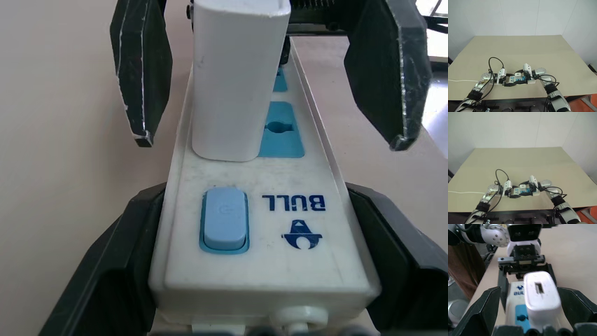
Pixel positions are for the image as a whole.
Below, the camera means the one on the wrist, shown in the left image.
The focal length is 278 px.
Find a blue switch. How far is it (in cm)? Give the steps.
Position in the image: (224, 219)
Opposite edges: (224, 186), (224, 254)
Size in pixels = 254 - 186 = 68 px
True size ≈ 1.9 cm
Distance from the camera = focal length * true size / size in pixels = 278 * 1.9 / 68 = 7.8 cm
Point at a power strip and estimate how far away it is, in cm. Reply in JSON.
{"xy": [259, 209], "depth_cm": 8.1}
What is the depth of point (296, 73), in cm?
13.8
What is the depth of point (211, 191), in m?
0.08
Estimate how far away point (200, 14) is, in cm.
6.4
